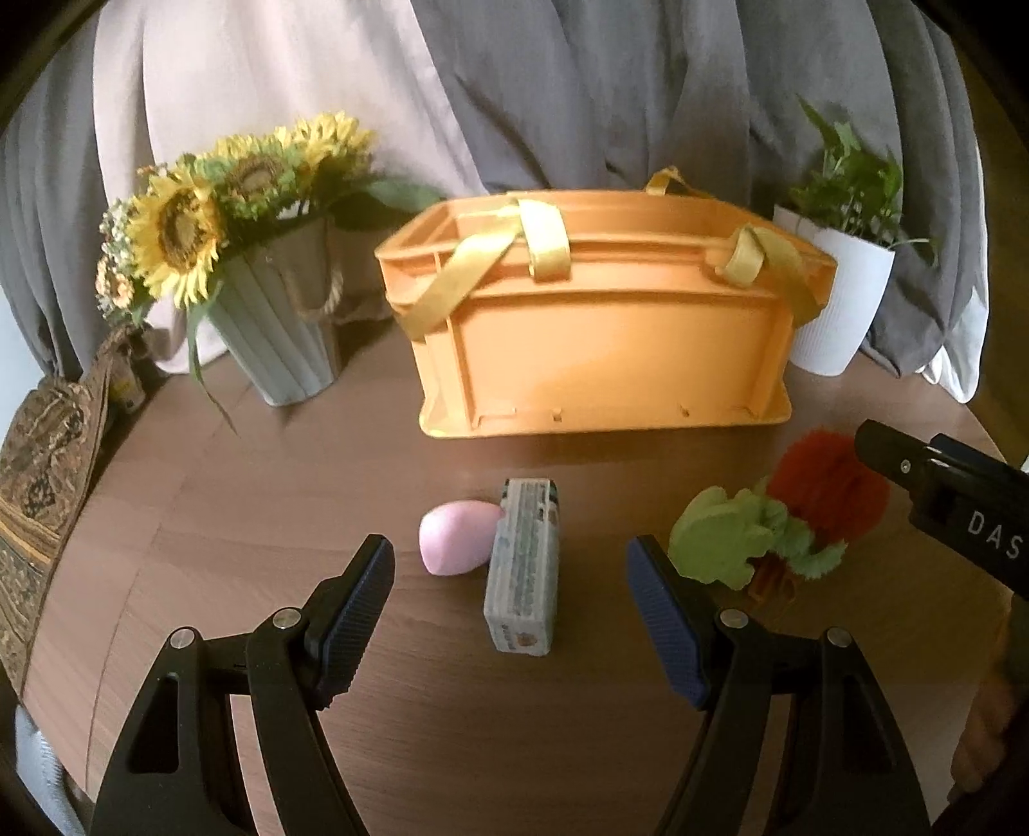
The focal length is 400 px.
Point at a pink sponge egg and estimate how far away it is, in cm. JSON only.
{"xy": [455, 532], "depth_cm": 19.5}
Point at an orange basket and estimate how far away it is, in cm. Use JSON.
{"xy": [644, 337], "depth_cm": 23.0}
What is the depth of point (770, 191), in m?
0.347
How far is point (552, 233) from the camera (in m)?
0.175
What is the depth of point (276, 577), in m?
0.211
